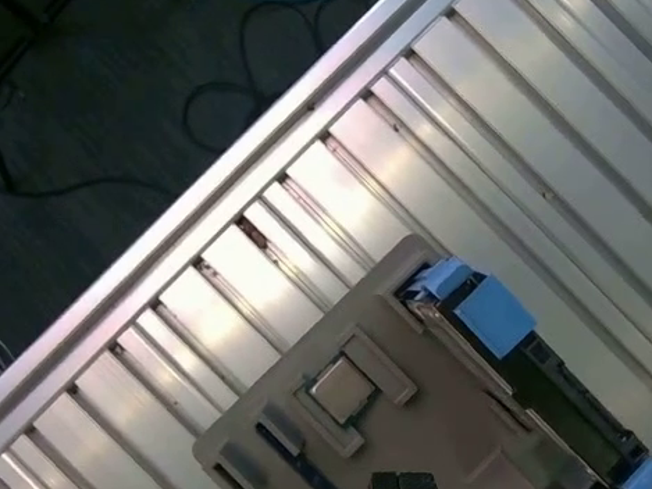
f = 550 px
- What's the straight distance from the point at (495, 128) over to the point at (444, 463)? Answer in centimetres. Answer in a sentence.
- The point at (495, 128) and the point at (444, 463) sit about 22.6 centimetres from each other.
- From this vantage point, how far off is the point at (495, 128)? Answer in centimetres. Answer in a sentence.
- From the lens, the point at (495, 128) is about 37.1 centimetres away.
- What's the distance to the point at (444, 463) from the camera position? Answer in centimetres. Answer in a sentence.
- In this image, the depth of the point at (444, 463) is roughly 34.5 centimetres.
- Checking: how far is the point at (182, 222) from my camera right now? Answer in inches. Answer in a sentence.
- The distance from the camera to the point at (182, 222) is 14.8 inches.
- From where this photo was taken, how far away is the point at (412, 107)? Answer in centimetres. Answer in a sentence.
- From where the picture was taken, the point at (412, 107) is about 37.6 centimetres away.
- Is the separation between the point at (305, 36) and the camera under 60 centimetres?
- No.
